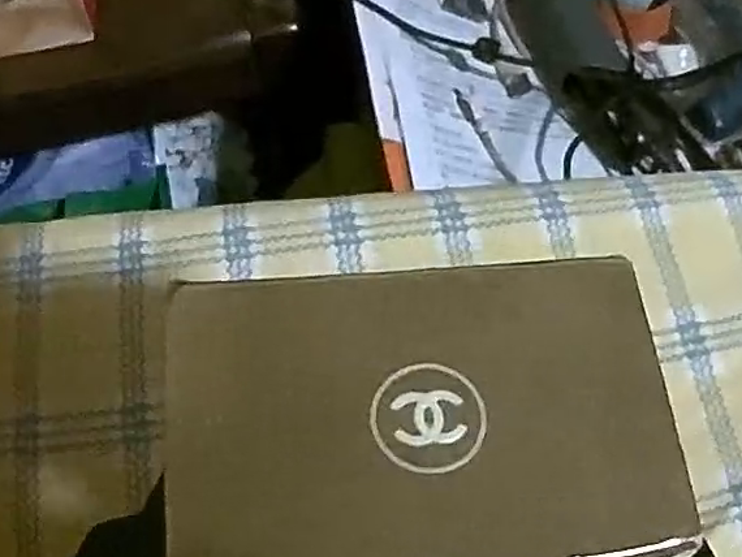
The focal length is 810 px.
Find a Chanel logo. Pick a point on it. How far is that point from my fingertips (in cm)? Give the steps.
Where the fingertips would meet: at (389, 458), depth ≈ 13.1 cm
Chanel logo: at (431, 409), depth ≈ 7.3 cm
Forward = object depth - fingertip depth = 7.3 - 13.1 = -5.8 cm
Right of the fingertips ≈ 0.4 cm
Down from the fingertips ≈ -2.0 cm
Total distance = sqrt(forward^2 + right^2 + down^2) = sqrt((-5.8)^2 + 0.4^2 + (-2.0)^2) = 6.1 cm
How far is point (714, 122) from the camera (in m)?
0.481
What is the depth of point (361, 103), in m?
0.429
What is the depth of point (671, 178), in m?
0.235
